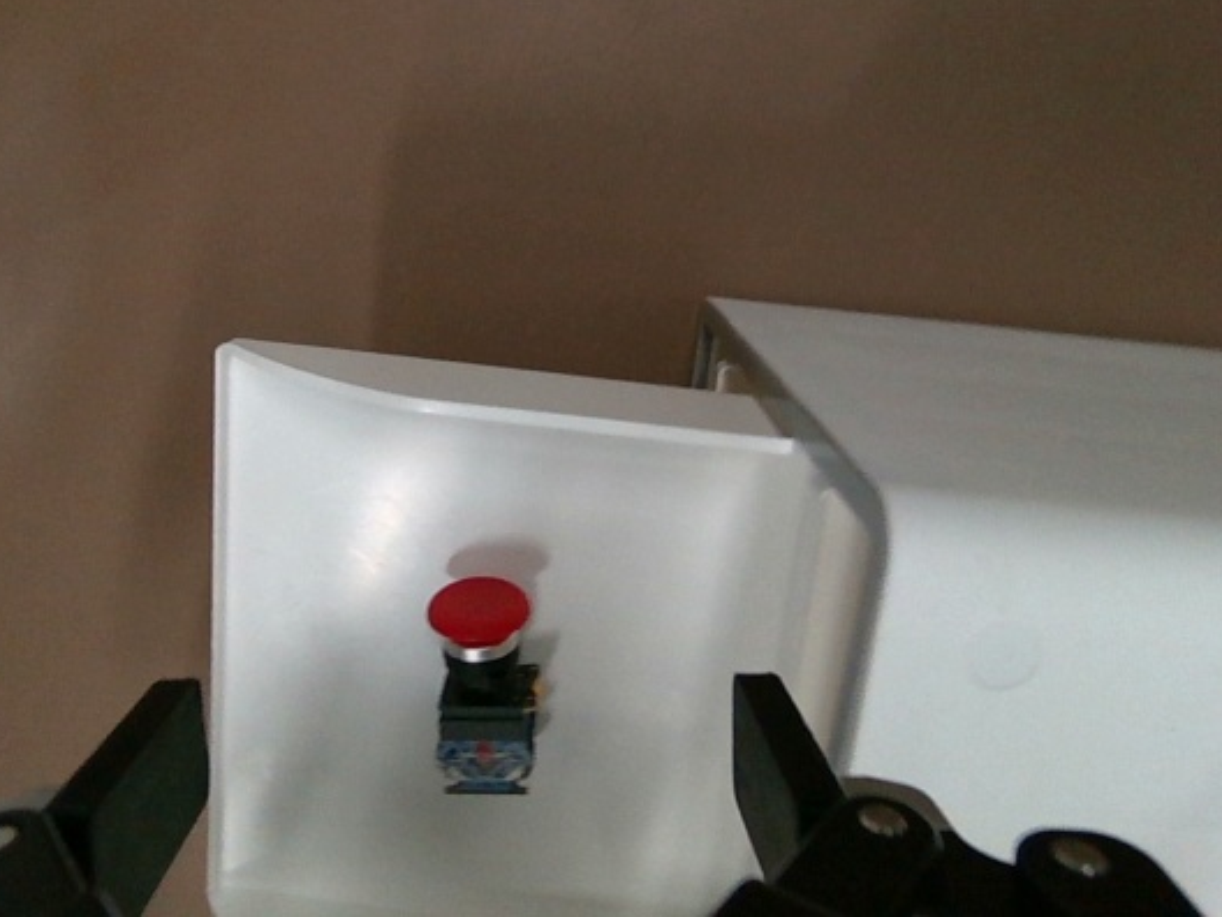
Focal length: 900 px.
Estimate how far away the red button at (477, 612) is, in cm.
32.7
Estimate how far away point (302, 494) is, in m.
0.346
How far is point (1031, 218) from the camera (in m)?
0.453
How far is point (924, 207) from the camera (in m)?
0.454
